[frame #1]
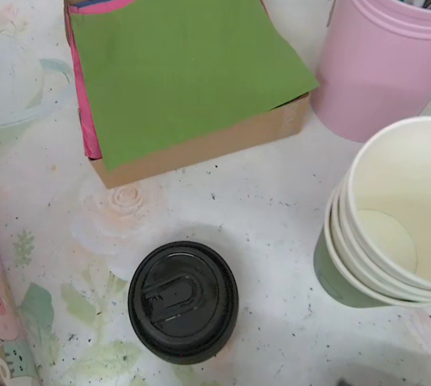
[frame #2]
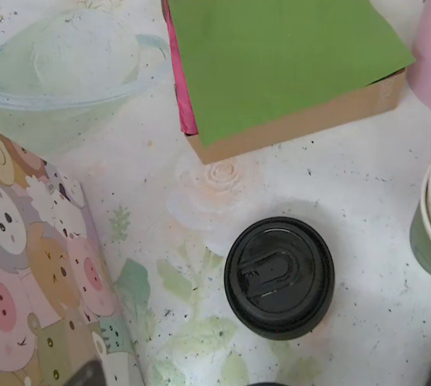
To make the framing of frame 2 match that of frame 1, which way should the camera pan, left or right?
right
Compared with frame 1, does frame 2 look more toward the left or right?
left
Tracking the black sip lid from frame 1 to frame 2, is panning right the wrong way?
no
